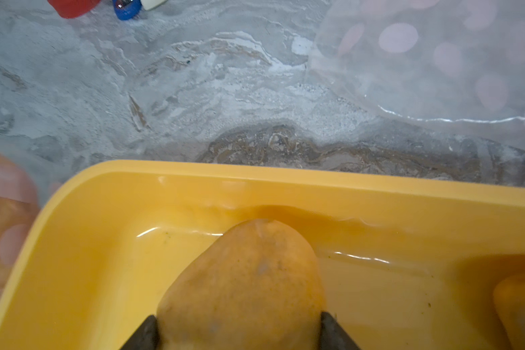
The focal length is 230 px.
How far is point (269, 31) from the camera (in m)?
0.24
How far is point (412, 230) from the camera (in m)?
0.12
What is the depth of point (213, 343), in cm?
7.7
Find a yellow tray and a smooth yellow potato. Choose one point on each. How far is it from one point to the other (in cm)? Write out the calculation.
Yellow tray: pixel (416, 244), depth: about 13.6 cm
Smooth yellow potato: pixel (241, 307), depth: about 8.1 cm
Gap in the image plane: about 10.7 cm
Depth gap = 13.6 - 8.1 = 5.5 cm
Distance = sqrt(gap in the image plane^2 + depth gap^2) = sqrt(10.7^2 + 5.5^2) = 12.0 cm
